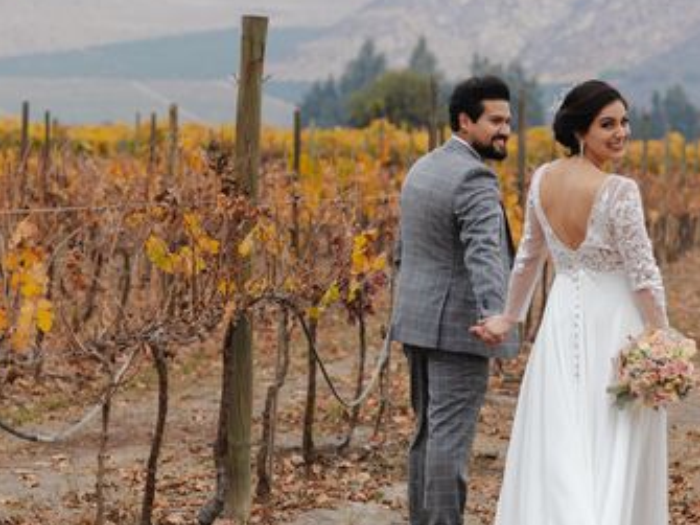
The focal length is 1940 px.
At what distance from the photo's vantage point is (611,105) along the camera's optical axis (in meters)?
6.63

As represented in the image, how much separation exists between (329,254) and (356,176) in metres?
8.50

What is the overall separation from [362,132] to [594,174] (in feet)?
113

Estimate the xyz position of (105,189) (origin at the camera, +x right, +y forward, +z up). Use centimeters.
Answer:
(-208, 1654, 62)

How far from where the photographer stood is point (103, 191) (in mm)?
15555

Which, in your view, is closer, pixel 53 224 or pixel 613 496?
pixel 613 496

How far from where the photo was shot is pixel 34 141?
125ft

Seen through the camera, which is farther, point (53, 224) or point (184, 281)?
point (53, 224)

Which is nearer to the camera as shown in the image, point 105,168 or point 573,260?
point 573,260

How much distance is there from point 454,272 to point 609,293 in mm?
657

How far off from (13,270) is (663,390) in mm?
2229

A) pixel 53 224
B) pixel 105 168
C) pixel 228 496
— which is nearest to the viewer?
pixel 228 496

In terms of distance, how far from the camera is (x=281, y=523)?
8.36m

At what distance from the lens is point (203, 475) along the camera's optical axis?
32.1 feet

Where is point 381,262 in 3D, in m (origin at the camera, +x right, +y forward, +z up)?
(0.17, 10.27, 0.00)

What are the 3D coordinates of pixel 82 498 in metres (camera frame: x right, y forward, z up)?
(-1.27, 9.20, -1.12)

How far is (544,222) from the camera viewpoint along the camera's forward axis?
688 centimetres

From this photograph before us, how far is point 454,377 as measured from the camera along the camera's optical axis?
7.19m

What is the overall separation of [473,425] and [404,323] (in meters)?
0.47

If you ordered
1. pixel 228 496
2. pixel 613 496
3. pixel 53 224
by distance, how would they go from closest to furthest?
pixel 613 496 → pixel 228 496 → pixel 53 224

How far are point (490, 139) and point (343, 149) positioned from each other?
30577 mm

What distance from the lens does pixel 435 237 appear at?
7211 mm

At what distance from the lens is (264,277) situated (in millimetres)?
8501
